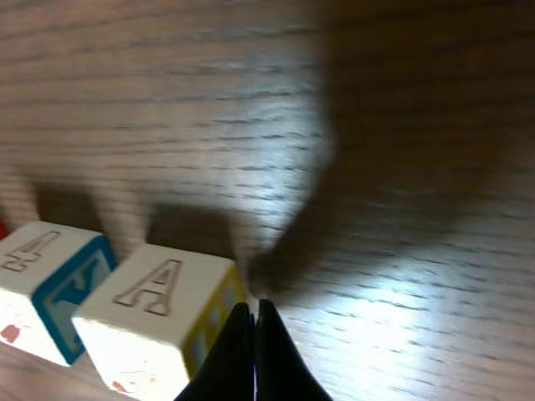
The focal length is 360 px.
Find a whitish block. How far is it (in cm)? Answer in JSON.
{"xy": [151, 318], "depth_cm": 8.3}
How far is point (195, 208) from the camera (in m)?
0.092
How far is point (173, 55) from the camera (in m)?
0.073
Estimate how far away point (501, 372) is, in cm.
8.2
